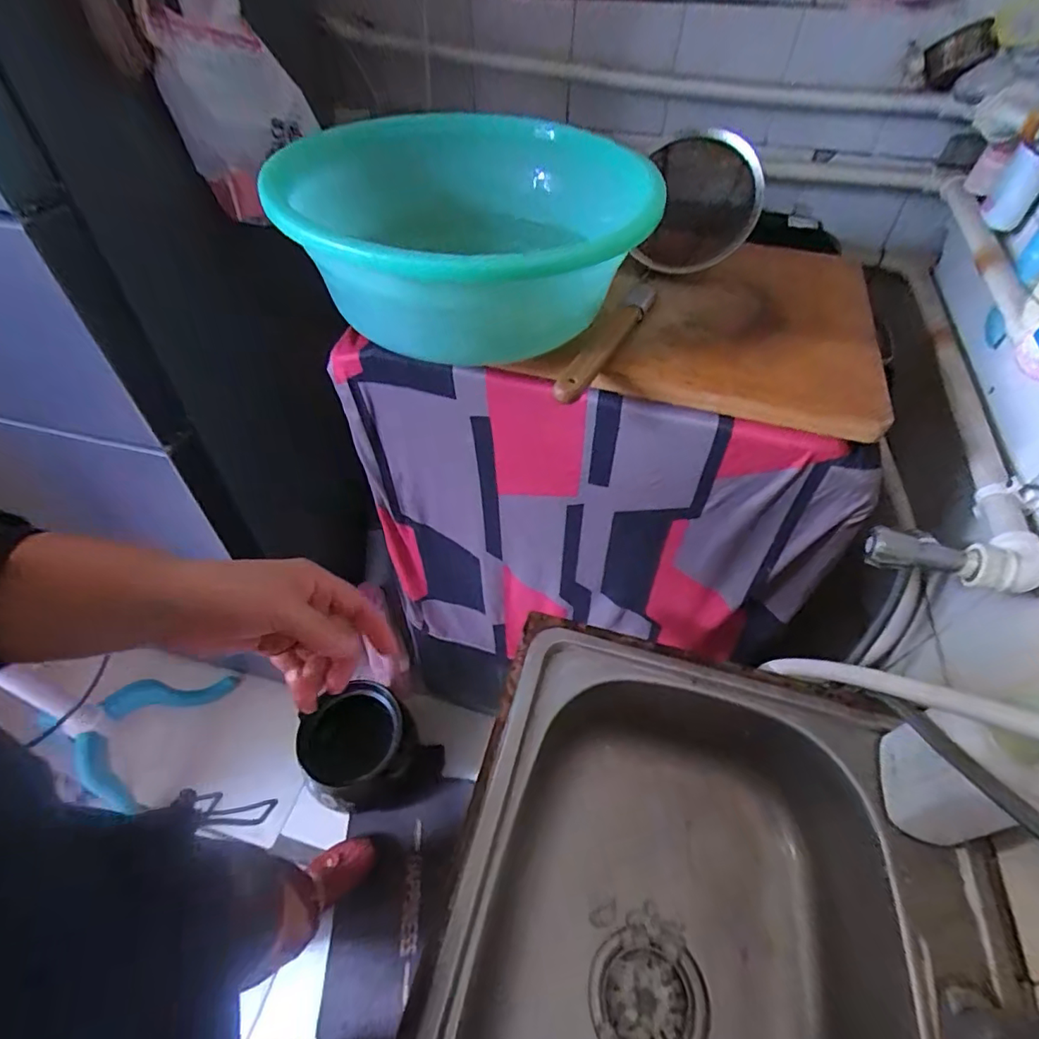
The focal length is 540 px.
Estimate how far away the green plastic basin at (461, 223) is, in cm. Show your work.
Endpoints: (260, 203), (665, 203)
True size ≈ 37.1 cm
Apparent size = 665 − 260 = 405 px
Depth = focal length × true size / apparent size = 540 × 37.1 / 405 = 49.5 cm
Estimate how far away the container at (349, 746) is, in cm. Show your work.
Endpoints: (357, 680), (357, 811)
True size ≈ 25.4 cm
Apparent size = 811 − 680 = 131 px
Depth = focal length × true size / apparent size = 540 × 25.4 / 131 = 104.7 cm
